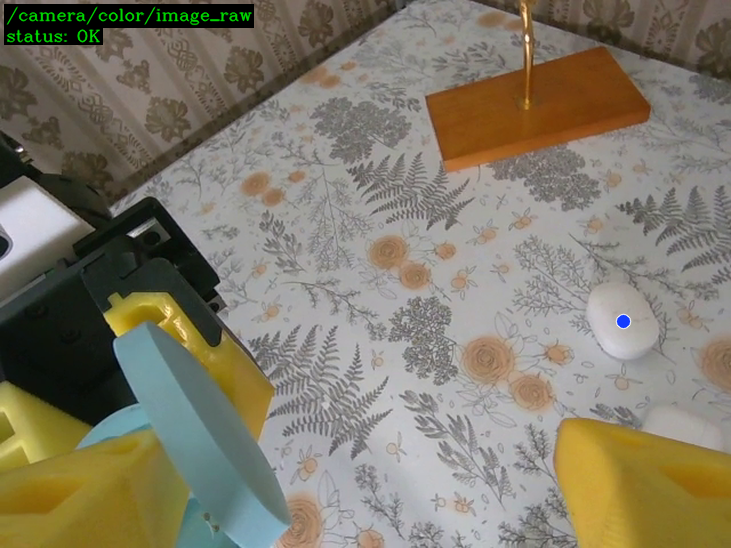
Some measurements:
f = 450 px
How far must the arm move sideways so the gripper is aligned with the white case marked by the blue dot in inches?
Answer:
right by 7.4 inches
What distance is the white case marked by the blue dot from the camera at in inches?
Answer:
12.9 inches
